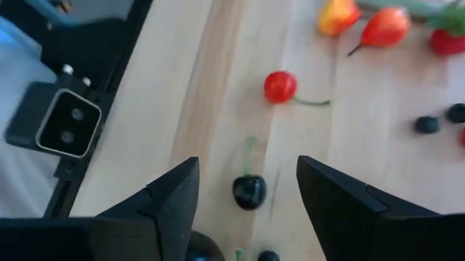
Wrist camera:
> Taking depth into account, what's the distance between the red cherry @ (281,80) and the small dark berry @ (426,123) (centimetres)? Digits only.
11.0
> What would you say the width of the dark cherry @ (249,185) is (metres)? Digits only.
0.023
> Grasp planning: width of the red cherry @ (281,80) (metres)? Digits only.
0.024
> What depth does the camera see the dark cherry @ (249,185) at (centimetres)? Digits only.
15.9
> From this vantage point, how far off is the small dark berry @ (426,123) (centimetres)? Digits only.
17.1
